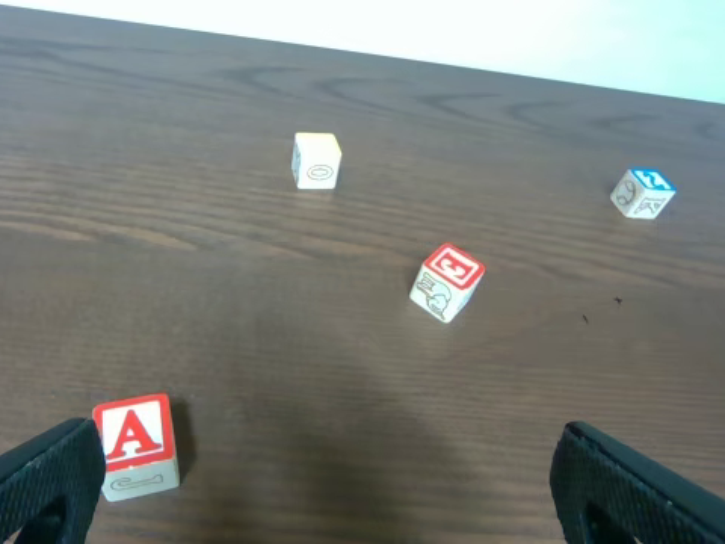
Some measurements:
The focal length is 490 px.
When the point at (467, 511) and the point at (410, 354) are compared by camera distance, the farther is the point at (410, 354).
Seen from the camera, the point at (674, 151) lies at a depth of 54.4 cm.
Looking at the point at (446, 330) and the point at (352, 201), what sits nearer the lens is the point at (446, 330).
